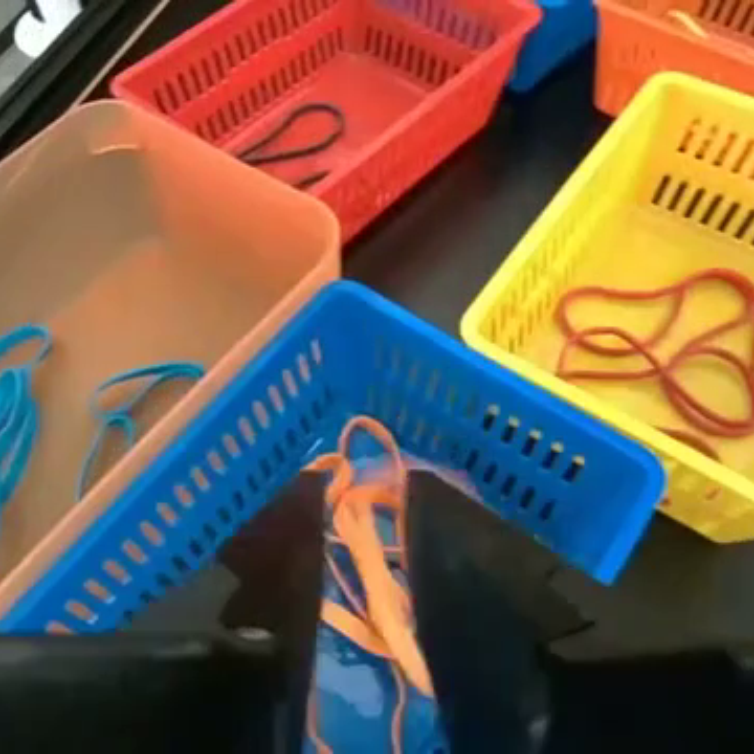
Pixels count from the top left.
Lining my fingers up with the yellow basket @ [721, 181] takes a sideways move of 153 mm to the right.
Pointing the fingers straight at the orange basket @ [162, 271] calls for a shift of 73 mm to the left and 1 mm up.
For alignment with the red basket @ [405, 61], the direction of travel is right.
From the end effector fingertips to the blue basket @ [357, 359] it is 124 mm.
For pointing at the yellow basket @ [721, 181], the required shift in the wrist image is up.
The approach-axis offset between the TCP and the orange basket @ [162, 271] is 198 mm.
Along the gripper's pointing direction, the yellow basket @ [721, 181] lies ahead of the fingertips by 181 mm.
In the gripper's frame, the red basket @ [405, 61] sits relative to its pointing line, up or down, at 92 mm up.
